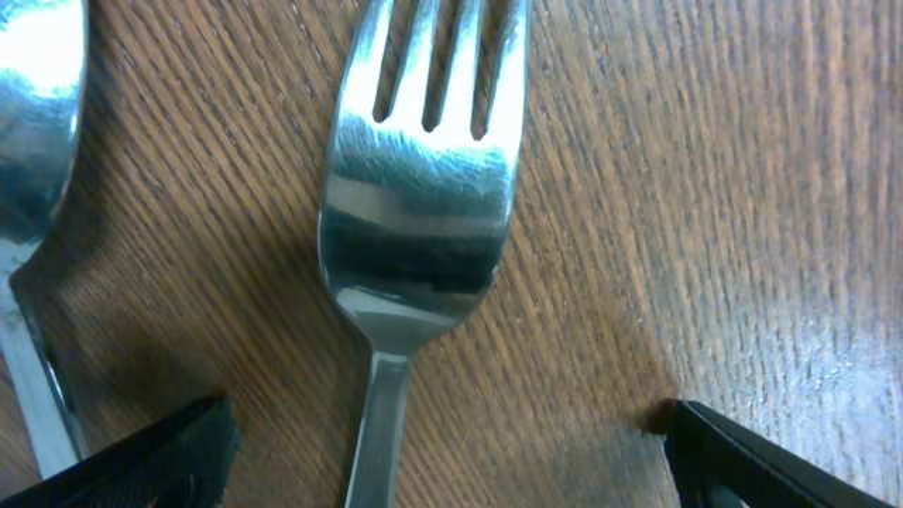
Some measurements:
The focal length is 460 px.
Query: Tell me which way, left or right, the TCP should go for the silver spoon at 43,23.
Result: left
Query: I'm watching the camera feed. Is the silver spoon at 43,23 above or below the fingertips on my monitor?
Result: above
